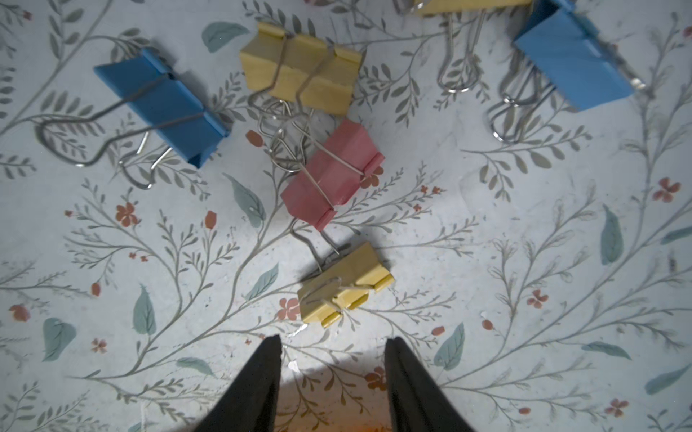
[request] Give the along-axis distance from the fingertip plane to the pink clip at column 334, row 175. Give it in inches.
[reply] Something like 2.1 in.
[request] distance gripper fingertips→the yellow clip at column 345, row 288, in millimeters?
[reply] I estimate 33 mm.
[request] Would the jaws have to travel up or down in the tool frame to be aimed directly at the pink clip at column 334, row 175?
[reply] You'd move up.
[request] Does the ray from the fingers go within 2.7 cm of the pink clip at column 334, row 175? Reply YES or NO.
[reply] NO
